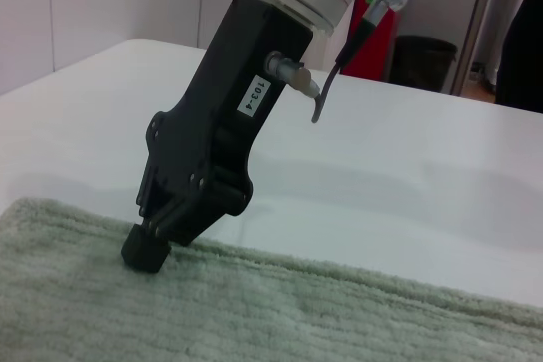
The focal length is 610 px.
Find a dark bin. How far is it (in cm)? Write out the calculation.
Position in the image: (422, 61)
Edges: (392, 56), (449, 68)
Apparent size = √((449 - 392)² + (68 - 56)²) = 58 px
Physical size ≈ 23.9 cm
Depth = focal length × physical size / apparent size = 610 × 23.9 / 58 = 251.4 cm
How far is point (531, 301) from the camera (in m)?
0.329
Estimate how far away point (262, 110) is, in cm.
26.6
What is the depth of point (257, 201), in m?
0.403
